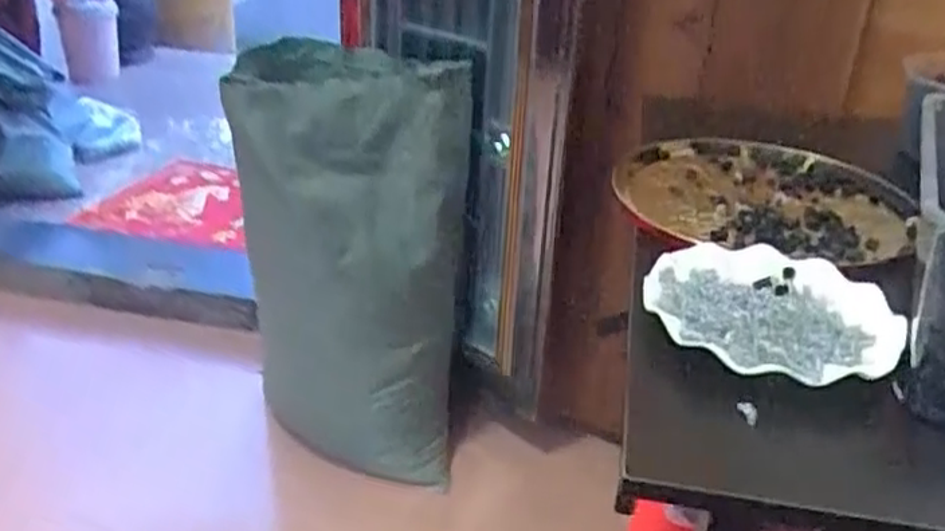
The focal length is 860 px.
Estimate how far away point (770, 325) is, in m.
0.65
